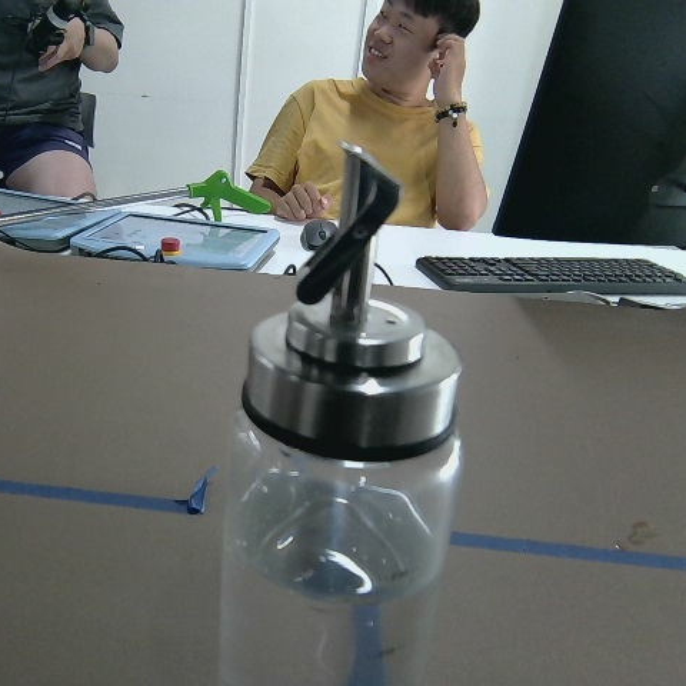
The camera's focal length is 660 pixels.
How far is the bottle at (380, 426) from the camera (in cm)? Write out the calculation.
Real size: about 5.2 cm
Endpoints: (241, 410), (458, 435)
Size in pixels = sqrt((458 - 241)^2 + (435 - 410)^2) = 218 px
Distance = focal length * real size / size in pixels = 660 * 5.2 / 218 = 15.7 cm
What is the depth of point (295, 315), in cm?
15.3
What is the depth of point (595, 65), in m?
0.70
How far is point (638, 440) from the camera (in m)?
0.45
